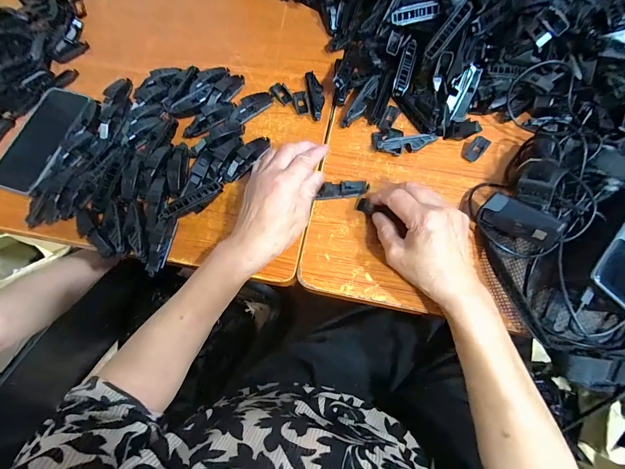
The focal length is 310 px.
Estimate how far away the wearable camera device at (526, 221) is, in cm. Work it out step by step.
Edge pixels: (481, 206), (558, 241)
Physical span ≈ 9.0 cm
Span in pixels = √((558 - 481)² + (241 - 206)²) = 85 px
Depth = focal length × physical span / span in pixels = 310 × 9.0 / 85 = 32.8 cm
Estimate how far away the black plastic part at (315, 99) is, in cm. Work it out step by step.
Edge pixels: (312, 71), (318, 120)
Physical span ≈ 7.0 cm
Span in pixels = √((318 - 312)² + (120 - 71)²) = 49 px
Depth = focal length × physical span / span in pixels = 310 × 7.0 / 49 = 44.3 cm
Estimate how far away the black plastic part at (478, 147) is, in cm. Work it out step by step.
Edge pixels: (485, 137), (464, 159)
Physical span ≈ 3.9 cm
Span in pixels = √((485 - 464)² + (159 - 137)²) = 30 px
Depth = focal length × physical span / span in pixels = 310 × 3.9 / 30 = 40.3 cm
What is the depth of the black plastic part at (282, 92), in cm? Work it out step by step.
Edge pixels: (273, 84), (290, 103)
Physical span ≈ 3.6 cm
Span in pixels = √((290 - 273)² + (103 - 84)²) = 25 px
Depth = focal length × physical span / span in pixels = 310 × 3.6 / 25 = 44.6 cm
